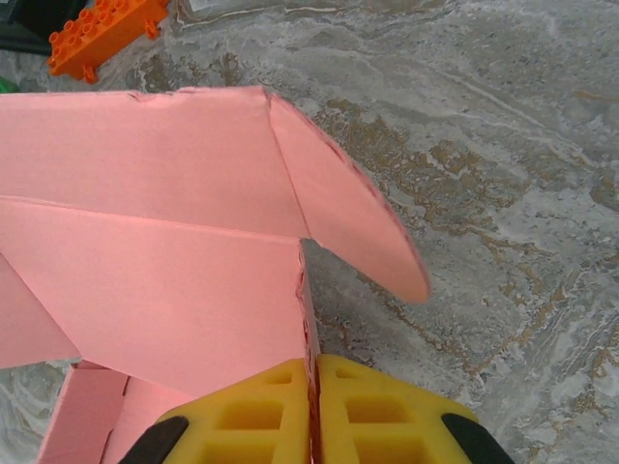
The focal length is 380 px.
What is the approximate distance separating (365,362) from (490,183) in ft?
0.36

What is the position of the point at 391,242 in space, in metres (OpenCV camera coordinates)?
(0.016, 0.002, 0.076)

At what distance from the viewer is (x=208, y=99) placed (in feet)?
0.22

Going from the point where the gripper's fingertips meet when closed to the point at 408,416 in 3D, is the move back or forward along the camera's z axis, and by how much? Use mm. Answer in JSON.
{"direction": "back", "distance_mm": 28}

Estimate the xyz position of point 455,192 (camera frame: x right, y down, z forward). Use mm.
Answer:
(73, -20, 191)

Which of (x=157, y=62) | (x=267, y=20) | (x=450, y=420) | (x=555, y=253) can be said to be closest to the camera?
(x=450, y=420)

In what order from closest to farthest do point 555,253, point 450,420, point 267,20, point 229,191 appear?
point 450,420, point 229,191, point 555,253, point 267,20

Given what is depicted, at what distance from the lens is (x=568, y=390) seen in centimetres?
15.8

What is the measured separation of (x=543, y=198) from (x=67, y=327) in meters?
0.23

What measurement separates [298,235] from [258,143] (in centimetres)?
2.4

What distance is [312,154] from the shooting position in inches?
2.70

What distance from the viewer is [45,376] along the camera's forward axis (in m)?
0.26

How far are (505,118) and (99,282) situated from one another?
0.20 metres

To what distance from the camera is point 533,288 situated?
171mm

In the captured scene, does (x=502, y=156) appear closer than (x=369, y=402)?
No

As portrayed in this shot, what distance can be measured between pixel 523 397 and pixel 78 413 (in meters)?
0.22

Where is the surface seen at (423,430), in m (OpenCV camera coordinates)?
(0.018, 0.031, 0.059)

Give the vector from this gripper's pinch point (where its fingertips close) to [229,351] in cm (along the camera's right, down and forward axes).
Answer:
(-3.0, 0.7, 4.0)

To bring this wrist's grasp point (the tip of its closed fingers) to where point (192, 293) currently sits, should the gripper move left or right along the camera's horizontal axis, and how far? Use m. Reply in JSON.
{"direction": "left", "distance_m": 0.037}

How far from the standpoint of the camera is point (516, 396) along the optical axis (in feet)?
0.54

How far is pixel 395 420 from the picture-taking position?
71mm

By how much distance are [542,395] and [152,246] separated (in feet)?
0.55

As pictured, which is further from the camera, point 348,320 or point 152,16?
point 152,16

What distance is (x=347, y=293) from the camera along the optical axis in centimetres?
19.9

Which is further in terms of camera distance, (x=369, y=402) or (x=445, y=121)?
(x=445, y=121)

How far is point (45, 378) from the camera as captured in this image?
0.26 meters

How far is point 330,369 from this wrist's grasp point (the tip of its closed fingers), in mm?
12
